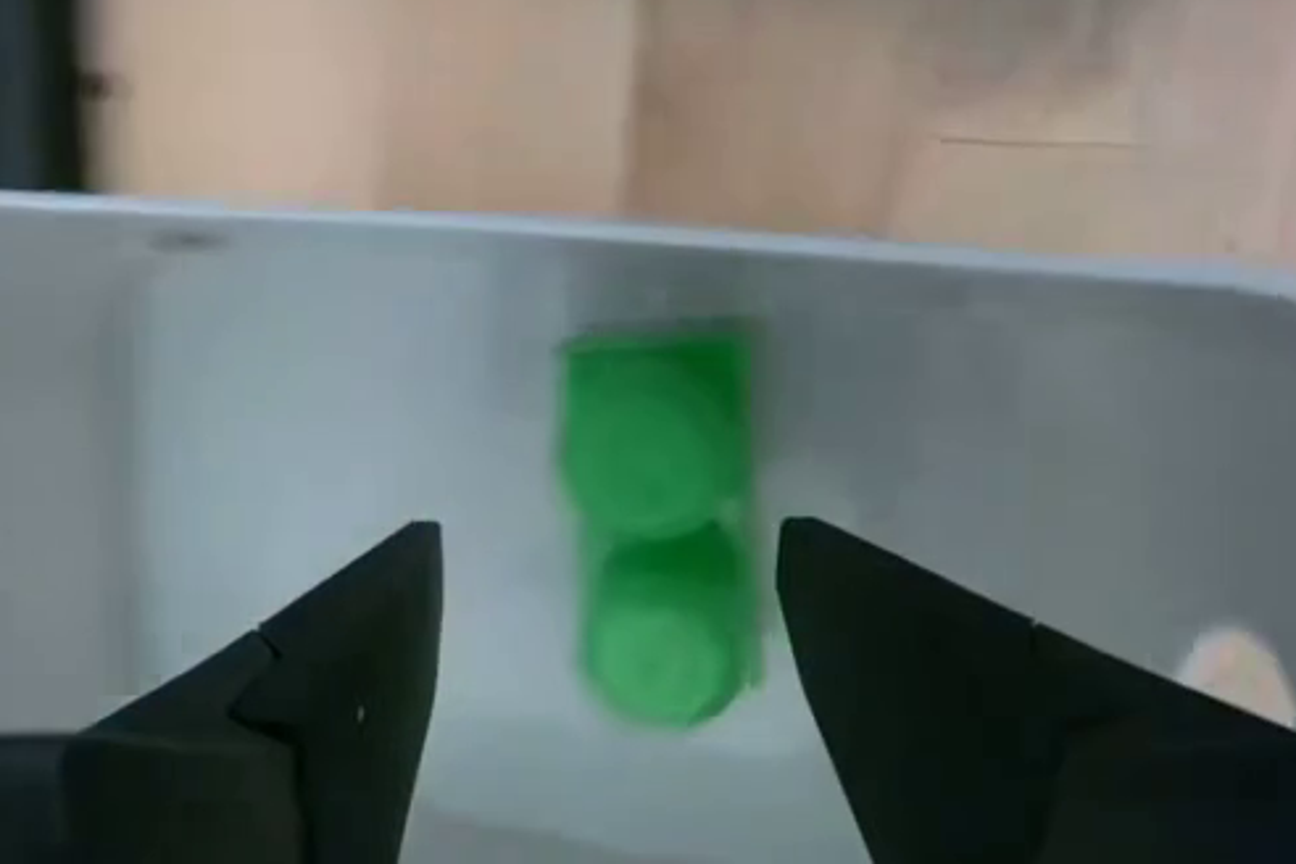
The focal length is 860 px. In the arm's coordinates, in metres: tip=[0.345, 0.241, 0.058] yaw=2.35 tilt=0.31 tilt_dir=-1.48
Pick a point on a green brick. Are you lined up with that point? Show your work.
Green brick: at (657, 562)
Going straight down, the gripper lands at: (623, 509)
Gap right in the picture ≈ 0.005 m
Gap up in the picture ≈ -0.008 m
Picture right, in the arm's axes = (cos(yaw), sin(yaw)) = (cos(2.35), sin(2.35)) = (-0.703, 0.711)
Picture up, in the arm's axes = (-sin(yaw), cos(yaw)) = (-0.711, -0.703)
Move = gap right × picture right + gap up × picture up = 0.005 × (-0.703, 0.711) + (-0.008) × (-0.711, -0.703) = (0.002, 0.009) m
Target = tip + move = (0.345, 0.241) + (0.002, 0.009) = (0.347, 0.250) m
Distance to move = √(0.002² + 0.009²) = 0.009 m
Lined up (within 0.02 m)? 0.009 < 0.02, so yes
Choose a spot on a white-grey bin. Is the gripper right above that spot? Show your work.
White-grey bin: at (204, 364)
Going straight down, the gripper lands at: (623, 509)
Gap right in the picture ≈ -0.093 m
Gap up in the picture ≈ 0.015 m
Picture right, in the arm's axes = (cos(yaw), sin(yaw)) = (cos(2.35), sin(2.35)) = (-0.703, 0.711)
Picture up, in the arm's axes = (-sin(yaw), cos(yaw)) = (-0.711, -0.703)
Move = gap right × picture right + gap up × picture up = -0.093 × (-0.703, 0.711) + 0.015 × (-0.711, -0.703) = (0.055, -0.077) m
Target = tip + move = (0.345, 0.241) + (0.055, -0.077) = (0.400, 0.164) m
Distance to move = √(0.055² + (-0.077)²) = 0.095 m
Lined up (within 0.02 m)? 0.095 ≥ 0.02, so no
